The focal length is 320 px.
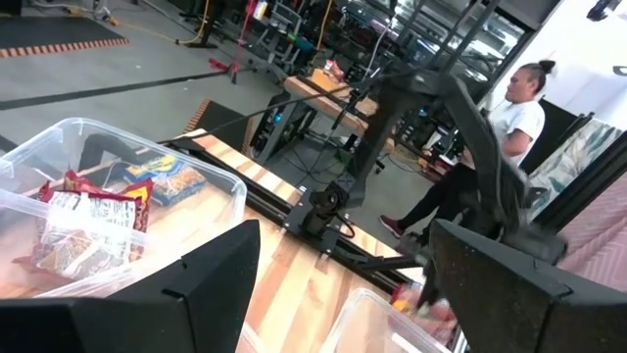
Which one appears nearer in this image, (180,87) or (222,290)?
(222,290)

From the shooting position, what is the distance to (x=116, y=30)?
3.36 meters

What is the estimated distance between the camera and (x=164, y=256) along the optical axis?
335 mm

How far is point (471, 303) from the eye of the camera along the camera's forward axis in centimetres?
8.3

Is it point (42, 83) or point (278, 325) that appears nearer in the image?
point (278, 325)

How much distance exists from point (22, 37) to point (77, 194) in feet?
9.64

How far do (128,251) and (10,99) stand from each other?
221.1 centimetres

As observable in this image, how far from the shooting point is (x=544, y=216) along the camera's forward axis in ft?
1.97

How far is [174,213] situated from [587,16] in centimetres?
506.4

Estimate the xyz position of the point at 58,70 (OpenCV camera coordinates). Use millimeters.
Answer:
(-1875, -794, 2275)

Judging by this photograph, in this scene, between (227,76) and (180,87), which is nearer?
(180,87)

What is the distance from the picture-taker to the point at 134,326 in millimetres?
45

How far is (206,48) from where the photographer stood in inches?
169.70

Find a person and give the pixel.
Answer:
(509, 113)

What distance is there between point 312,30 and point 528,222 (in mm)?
4075

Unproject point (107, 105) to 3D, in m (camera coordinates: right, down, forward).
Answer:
(-1.485, -0.526, 2.229)

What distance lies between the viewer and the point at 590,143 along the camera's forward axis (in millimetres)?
3182

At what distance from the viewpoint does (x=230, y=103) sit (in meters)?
3.34
